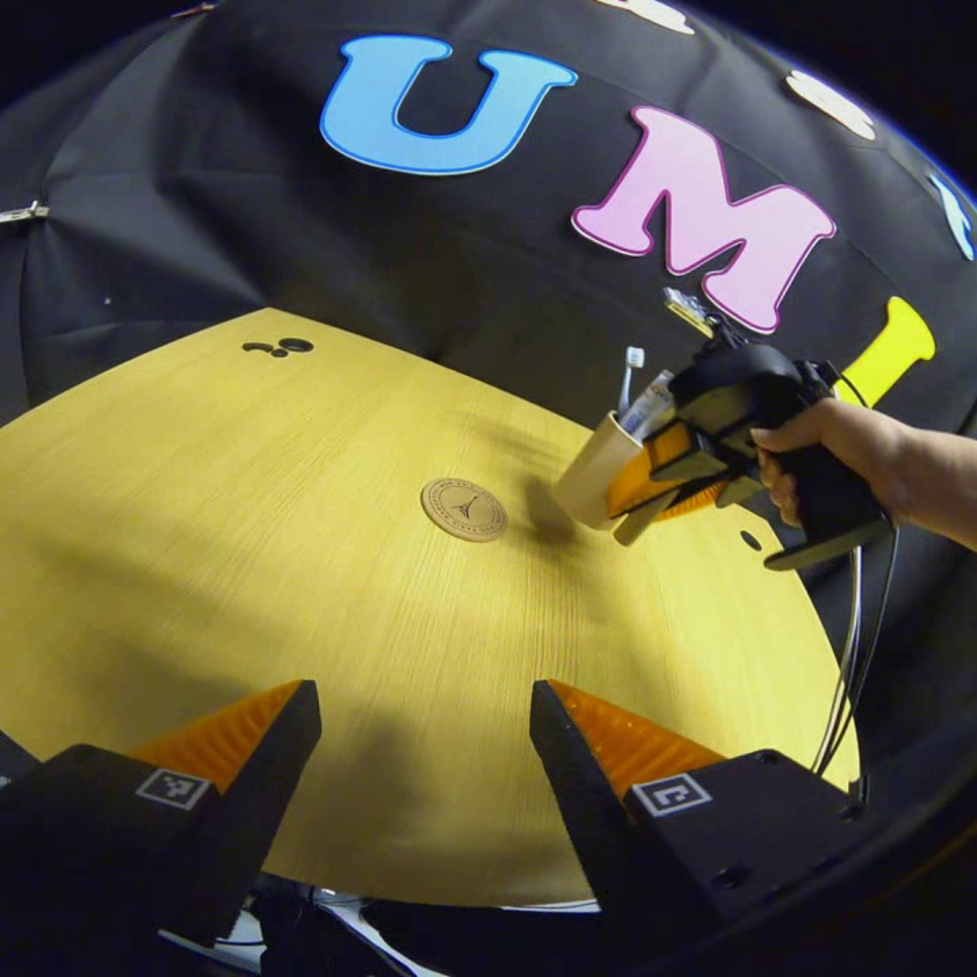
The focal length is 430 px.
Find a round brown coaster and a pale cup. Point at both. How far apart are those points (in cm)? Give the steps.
Round brown coaster: pixel (463, 509), depth ≈ 42.8 cm
Pale cup: pixel (590, 468), depth ≈ 40.4 cm
Offset in the image plane ≈ 13.2 cm
Depth offset = 42.8 − 40.4 = 2.4 cm
Total distance = √(offset in the image plane² + depth offset²) = √(13.2² + 2.4²) = 13.4 cm
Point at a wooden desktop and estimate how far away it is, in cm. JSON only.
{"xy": [272, 570], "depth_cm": 29.0}
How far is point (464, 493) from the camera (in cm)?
45.2
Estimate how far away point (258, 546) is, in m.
0.302
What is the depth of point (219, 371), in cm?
47.0
